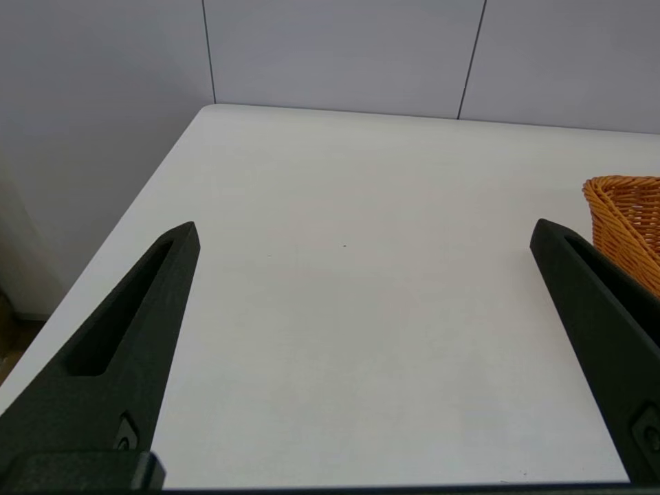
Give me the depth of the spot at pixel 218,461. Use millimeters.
~280mm.
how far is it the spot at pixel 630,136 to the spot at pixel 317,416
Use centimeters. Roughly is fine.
~71cm.
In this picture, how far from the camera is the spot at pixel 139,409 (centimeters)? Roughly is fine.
~8cm.
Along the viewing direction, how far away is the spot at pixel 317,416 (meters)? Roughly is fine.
~0.31m.
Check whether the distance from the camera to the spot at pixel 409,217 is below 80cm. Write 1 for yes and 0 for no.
1
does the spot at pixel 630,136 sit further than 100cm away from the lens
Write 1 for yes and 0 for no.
0
